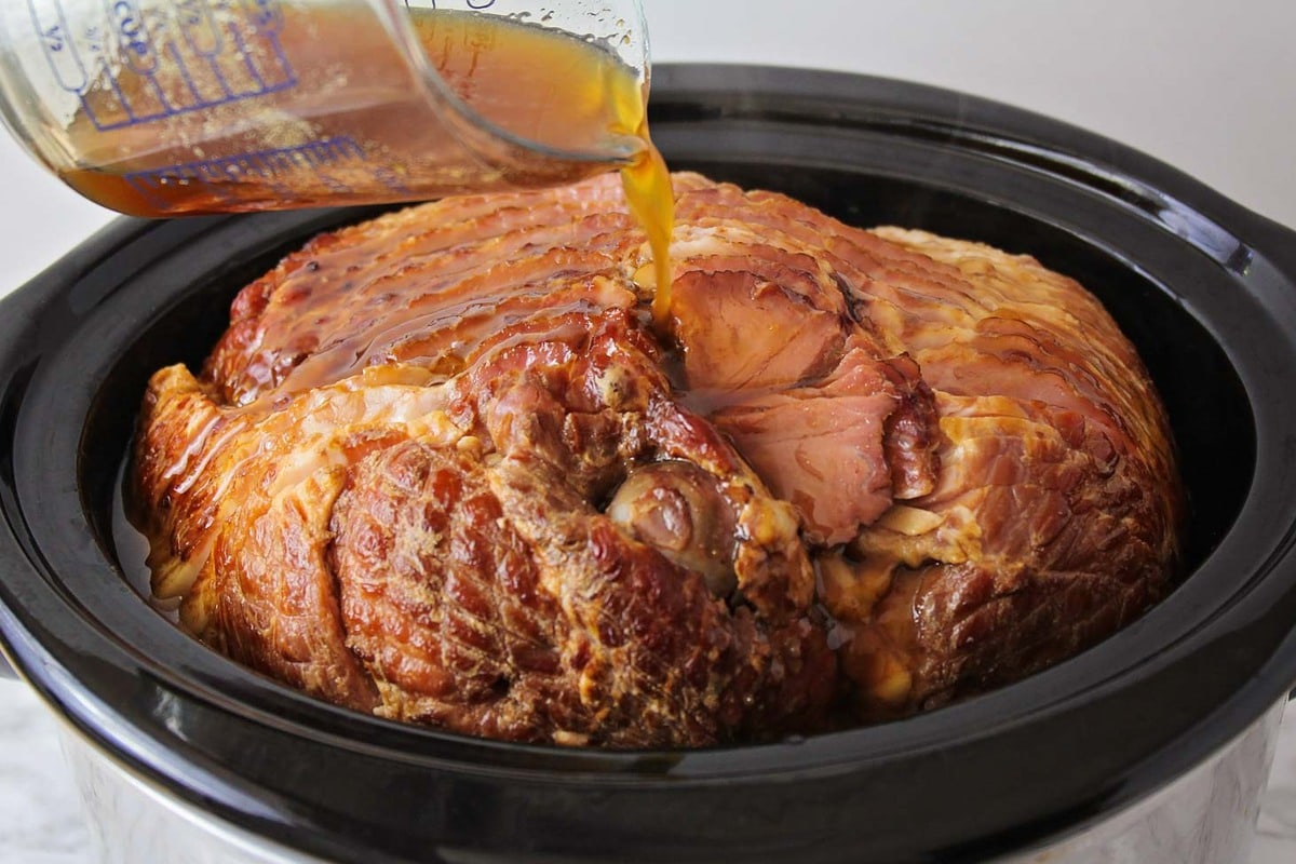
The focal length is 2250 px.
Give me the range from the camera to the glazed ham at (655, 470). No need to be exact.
53 cm

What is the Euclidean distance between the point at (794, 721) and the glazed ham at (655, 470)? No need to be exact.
7 cm

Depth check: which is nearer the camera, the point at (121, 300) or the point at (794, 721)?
the point at (794, 721)

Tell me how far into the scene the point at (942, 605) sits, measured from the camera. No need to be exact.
54 cm

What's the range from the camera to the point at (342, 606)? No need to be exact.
53 cm

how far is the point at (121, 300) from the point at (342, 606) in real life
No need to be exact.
17 cm

